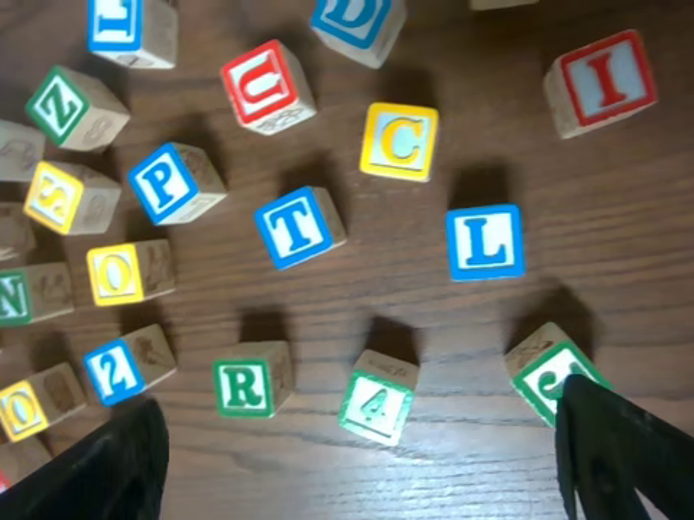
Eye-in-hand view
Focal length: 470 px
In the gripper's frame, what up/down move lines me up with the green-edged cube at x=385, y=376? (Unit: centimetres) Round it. Go 7 cm down.
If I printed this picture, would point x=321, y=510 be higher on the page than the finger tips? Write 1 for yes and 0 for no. 0.
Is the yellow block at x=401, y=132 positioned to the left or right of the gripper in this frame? Easy: right.
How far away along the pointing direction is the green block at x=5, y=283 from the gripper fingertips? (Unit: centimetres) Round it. That'd be 15 cm.
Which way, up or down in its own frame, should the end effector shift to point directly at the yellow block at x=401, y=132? You'd move up.
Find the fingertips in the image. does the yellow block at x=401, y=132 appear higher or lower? In the image, the yellow block at x=401, y=132 appears higher than the fingertips.
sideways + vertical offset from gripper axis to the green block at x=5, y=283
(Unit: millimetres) It's 190 mm to the left and 48 mm down in the gripper's frame.
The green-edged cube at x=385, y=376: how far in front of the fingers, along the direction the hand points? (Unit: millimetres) The green-edged cube at x=385, y=376: 103 mm.
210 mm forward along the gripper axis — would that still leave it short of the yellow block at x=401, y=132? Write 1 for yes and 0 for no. 0
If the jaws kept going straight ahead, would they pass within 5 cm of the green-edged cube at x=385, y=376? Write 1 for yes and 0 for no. 0
